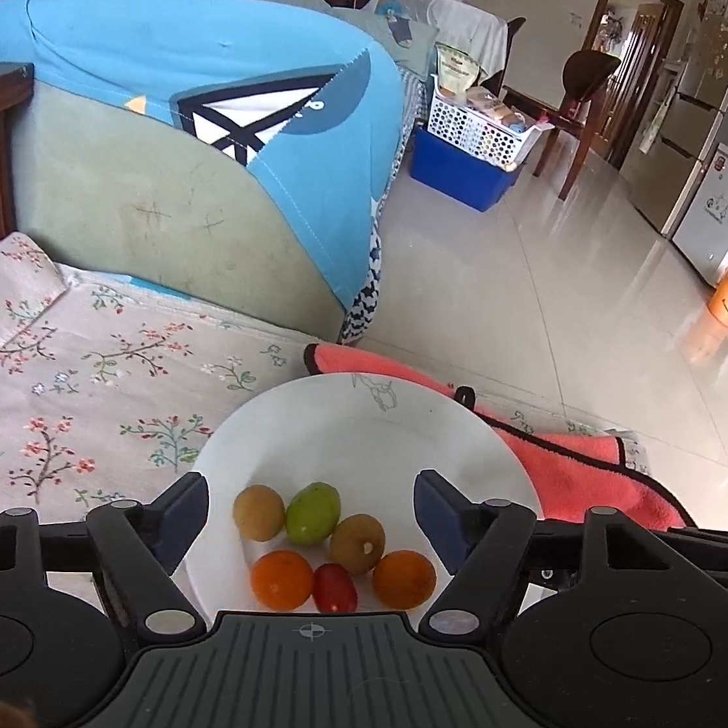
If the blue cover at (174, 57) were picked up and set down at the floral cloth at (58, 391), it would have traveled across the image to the left.
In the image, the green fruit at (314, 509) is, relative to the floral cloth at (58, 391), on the right.
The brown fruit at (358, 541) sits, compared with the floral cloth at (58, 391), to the right in the photo.
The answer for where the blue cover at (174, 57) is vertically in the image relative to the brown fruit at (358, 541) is up.
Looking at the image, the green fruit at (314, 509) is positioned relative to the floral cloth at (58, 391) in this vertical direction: down.
